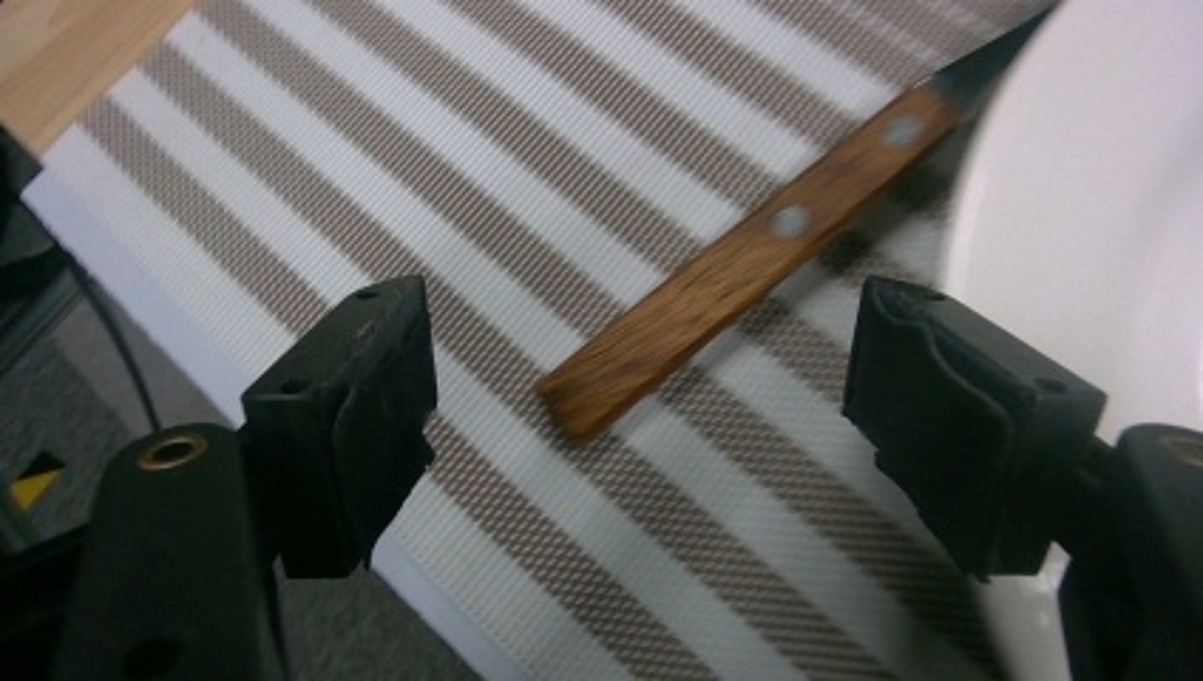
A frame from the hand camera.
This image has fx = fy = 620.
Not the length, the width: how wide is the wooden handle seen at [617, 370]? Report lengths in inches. 0.6
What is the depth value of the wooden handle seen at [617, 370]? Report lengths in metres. 0.132
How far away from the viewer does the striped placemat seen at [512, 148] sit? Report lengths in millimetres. 157
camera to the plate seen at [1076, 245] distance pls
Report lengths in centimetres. 10.6
